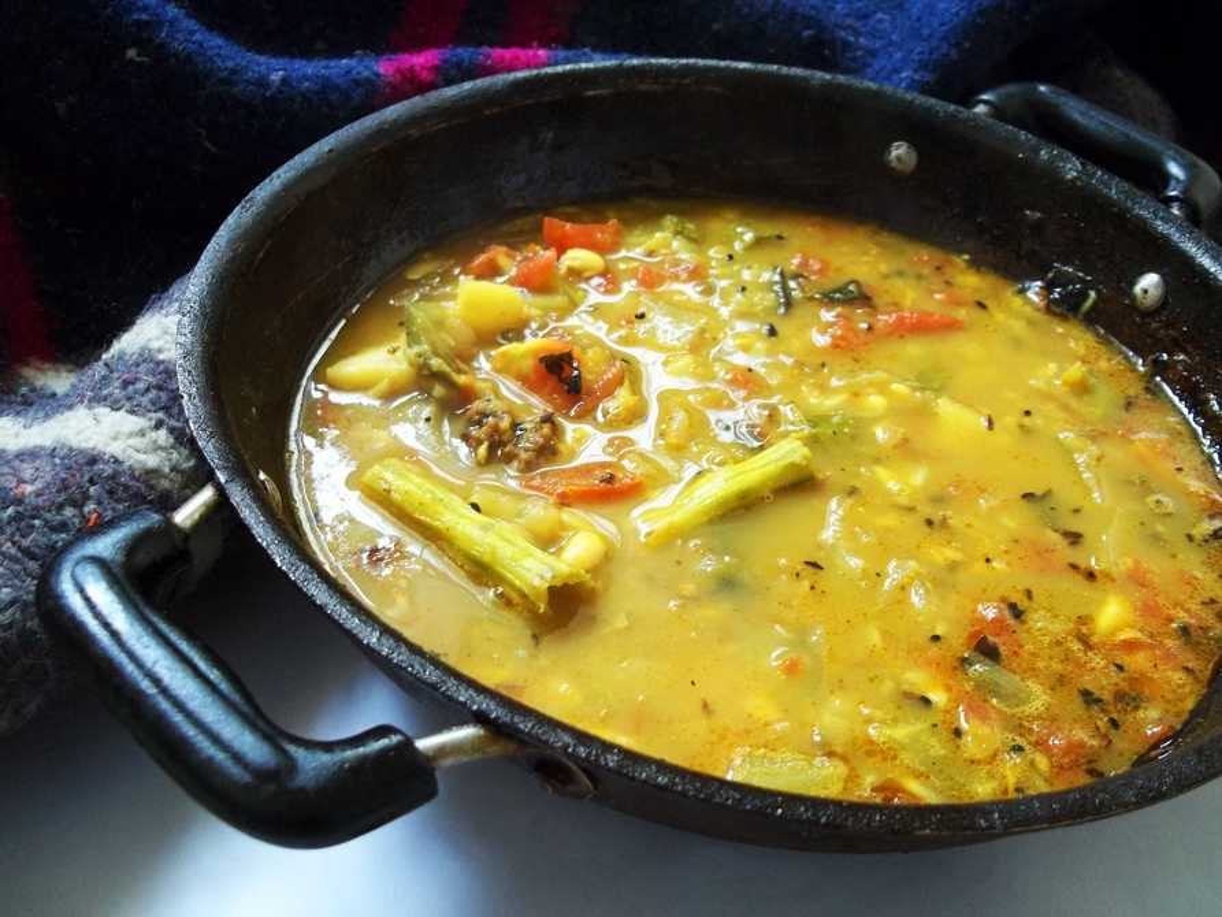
1. What's the range from the camera to the tomato chunk seen at <585, 483>, in centimetres?
47.0
2. what depth is the green vegetable piece seen at <470, 535> at
Give it in centimetres.
44.3
3. Distance of the black handle grip seen at <214, 700> from camera < 70 centimeters? Yes or no?
Yes.
